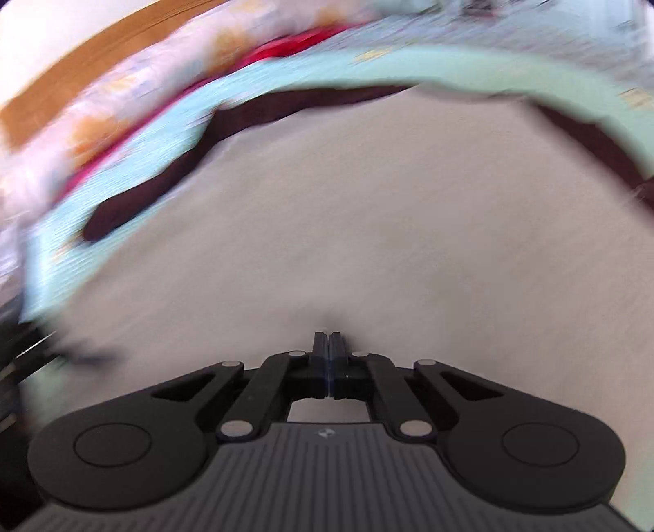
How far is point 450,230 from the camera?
183 mm

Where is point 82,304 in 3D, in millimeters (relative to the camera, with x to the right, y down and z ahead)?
(-285, 42, 267)

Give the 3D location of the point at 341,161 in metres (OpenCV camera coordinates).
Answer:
(0.013, -0.099, 0.272)

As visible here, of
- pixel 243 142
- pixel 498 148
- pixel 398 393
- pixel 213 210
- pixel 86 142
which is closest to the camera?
pixel 398 393

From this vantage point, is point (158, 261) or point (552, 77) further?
point (552, 77)

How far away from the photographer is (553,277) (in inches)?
5.40

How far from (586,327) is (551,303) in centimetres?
2.5

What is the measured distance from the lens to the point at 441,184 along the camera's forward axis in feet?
0.701

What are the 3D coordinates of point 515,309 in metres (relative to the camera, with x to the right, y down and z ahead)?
(0.097, 0.021, 0.136)

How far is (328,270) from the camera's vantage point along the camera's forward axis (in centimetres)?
19.2

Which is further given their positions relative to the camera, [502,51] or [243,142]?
[502,51]

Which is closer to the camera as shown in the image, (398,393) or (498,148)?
(398,393)

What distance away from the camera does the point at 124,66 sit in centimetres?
67.4

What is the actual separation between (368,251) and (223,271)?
0.109m

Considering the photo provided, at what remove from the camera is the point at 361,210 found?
22.0 cm

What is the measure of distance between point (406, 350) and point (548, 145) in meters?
0.234

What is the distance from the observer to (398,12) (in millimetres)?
1665

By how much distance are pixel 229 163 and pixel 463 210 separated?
0.263 meters

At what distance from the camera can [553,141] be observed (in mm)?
209

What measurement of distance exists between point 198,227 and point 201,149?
173 millimetres

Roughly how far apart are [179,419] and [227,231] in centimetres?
21.6

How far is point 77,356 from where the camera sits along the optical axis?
0.213 meters

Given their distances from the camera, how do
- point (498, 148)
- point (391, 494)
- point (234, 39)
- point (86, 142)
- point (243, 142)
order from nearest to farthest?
1. point (391, 494)
2. point (498, 148)
3. point (243, 142)
4. point (86, 142)
5. point (234, 39)
